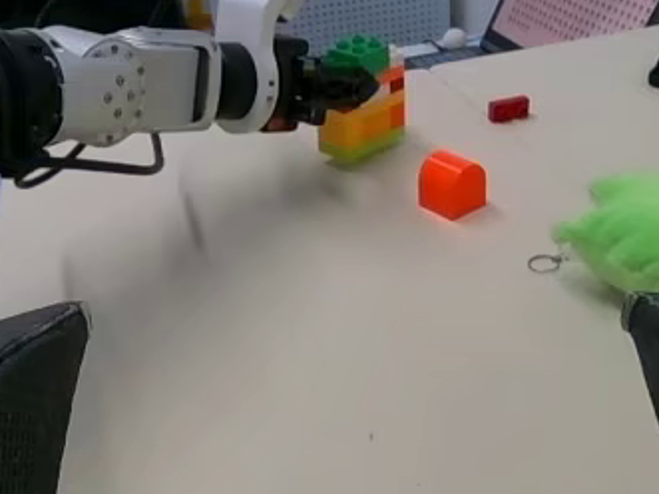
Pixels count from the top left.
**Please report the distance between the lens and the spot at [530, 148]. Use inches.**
22.9 inches

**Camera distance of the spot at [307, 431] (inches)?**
13.7 inches

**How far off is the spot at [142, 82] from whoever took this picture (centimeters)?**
42.0 centimeters

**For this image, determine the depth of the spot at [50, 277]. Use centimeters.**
47.1 centimeters

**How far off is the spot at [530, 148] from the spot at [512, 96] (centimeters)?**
6.9 centimeters

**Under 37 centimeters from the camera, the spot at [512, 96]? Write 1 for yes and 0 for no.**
0

